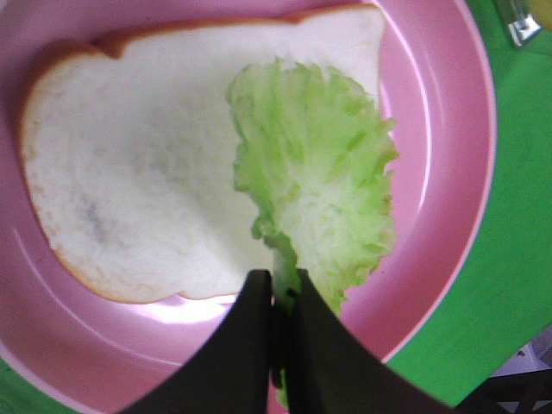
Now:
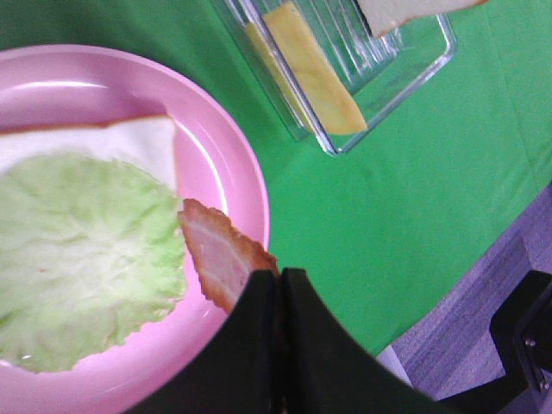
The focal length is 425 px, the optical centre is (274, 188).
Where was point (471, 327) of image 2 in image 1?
out of view
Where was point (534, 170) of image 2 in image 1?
out of view
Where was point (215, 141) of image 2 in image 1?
[432, 45]
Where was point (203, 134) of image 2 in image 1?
[417, 36]
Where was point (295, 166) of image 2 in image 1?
[510, 85]
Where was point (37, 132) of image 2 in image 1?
[214, 29]
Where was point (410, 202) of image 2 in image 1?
out of view
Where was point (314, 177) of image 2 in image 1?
[530, 100]
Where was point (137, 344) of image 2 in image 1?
hidden
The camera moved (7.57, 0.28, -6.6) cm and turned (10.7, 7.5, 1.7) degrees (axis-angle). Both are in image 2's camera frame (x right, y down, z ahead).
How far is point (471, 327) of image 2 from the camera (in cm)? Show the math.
In image 1: out of view, so can't triangulate
Depth ≈ 160.6 cm
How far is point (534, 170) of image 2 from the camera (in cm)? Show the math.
In image 1: out of view, so can't triangulate
Depth ≈ 46.2 cm
